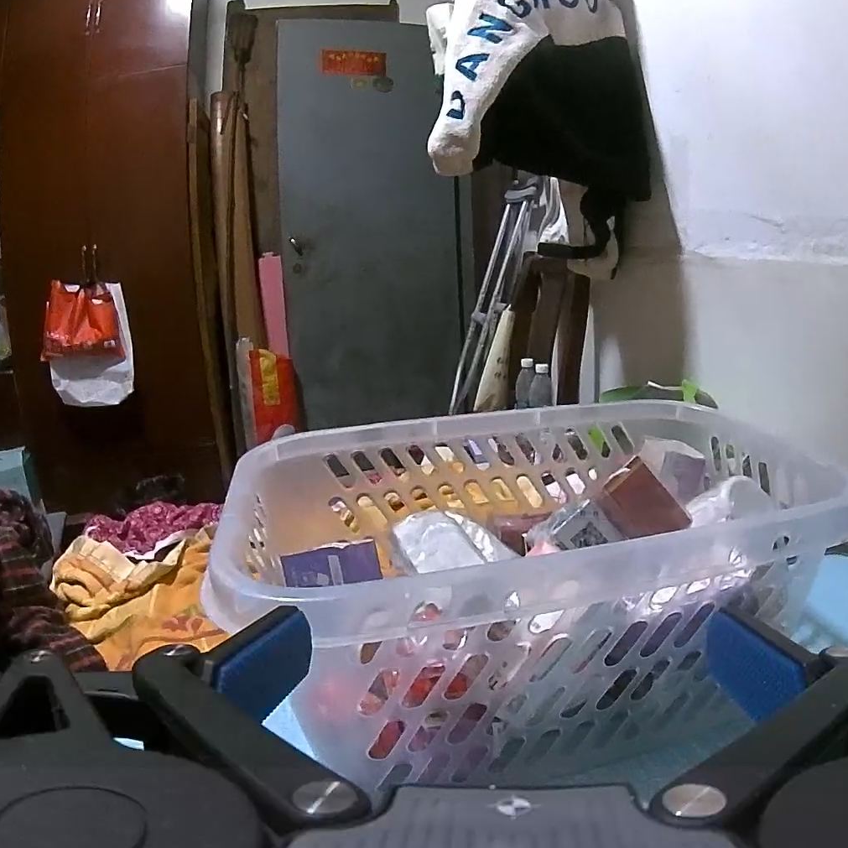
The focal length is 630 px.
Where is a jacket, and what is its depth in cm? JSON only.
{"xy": [542, 69], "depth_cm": 102.7}
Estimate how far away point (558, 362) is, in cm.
160.4
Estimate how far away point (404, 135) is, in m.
2.281
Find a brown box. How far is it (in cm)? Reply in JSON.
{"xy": [644, 498], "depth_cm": 27.5}
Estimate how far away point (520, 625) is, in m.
0.216
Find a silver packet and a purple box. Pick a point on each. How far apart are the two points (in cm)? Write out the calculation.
Silver packet: pixel (437, 543), depth: about 28.5 cm
Purple box: pixel (330, 564), depth: about 28.8 cm
Offset in the image plane: about 5.4 cm
Depth offset = 28.8 - 28.5 = 0.3 cm
Total distance = sqrt(offset in the image plane^2 + depth offset^2) = sqrt(5.4^2 + 0.3^2) = 5.4 cm
